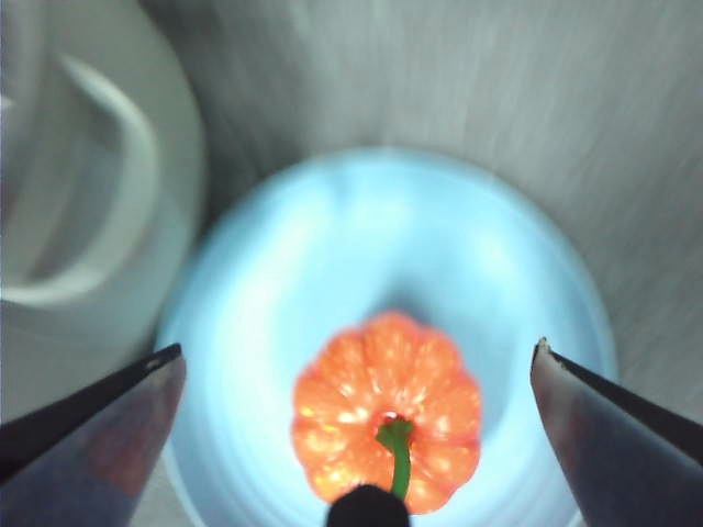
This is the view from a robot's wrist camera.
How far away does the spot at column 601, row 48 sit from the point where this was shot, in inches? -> The depth is 10.5 in.
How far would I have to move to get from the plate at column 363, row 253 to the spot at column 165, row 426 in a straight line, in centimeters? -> About 15.6 cm apart.
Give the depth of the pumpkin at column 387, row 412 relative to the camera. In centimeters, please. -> About 18.9 cm.
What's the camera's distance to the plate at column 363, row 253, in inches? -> The plate at column 363, row 253 sits about 10.2 in away.
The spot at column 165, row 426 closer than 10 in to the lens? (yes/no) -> Yes
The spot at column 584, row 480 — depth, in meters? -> Roughly 0.107 m.
